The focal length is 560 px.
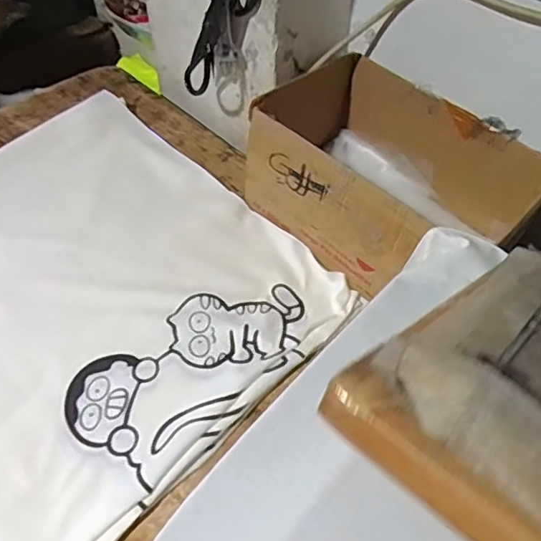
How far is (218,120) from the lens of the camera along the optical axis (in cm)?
98.9

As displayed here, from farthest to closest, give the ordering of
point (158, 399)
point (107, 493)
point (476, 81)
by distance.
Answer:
point (476, 81) → point (158, 399) → point (107, 493)

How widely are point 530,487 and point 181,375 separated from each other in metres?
0.527

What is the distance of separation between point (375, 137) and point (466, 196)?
185mm

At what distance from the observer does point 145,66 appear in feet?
4.354

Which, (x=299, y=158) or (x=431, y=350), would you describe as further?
(x=299, y=158)

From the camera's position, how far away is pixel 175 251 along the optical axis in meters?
0.806

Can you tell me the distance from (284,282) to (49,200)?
14.68 inches

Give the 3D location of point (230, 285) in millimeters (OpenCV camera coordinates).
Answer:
(-56, 21, 794)

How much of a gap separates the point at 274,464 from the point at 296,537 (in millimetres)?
61

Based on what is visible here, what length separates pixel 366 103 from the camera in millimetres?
912

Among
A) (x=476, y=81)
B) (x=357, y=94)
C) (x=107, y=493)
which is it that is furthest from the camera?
(x=357, y=94)

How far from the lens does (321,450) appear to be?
1.564 ft

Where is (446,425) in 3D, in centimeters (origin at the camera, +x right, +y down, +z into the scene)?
(7.7, 6.8, 24.6)

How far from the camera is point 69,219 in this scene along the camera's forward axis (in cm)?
82.6

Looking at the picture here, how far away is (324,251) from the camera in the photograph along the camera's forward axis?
2.603 ft

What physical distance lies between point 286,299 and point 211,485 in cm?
35.6

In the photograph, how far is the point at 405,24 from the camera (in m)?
0.789

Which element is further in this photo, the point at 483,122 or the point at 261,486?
the point at 483,122

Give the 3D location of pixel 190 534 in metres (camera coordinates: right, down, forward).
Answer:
(-0.061, 0.202, 0.441)

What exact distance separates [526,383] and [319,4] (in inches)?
26.95

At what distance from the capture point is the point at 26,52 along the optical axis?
1221mm

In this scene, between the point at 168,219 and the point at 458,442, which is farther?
the point at 168,219
